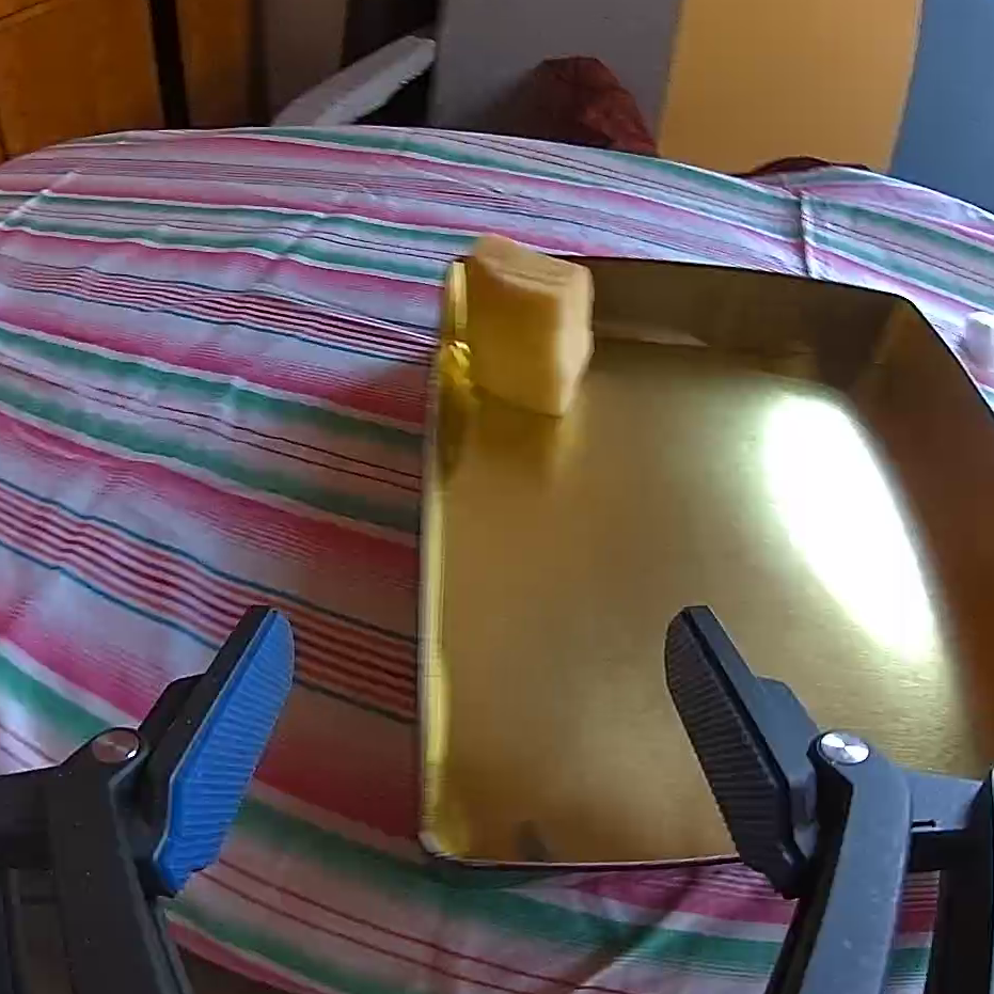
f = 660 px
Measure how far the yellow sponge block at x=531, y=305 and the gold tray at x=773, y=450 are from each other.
14.3 cm
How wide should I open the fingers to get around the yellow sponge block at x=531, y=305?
5.7 cm
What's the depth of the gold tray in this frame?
30.7 cm
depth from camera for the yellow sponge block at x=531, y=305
27.8 cm
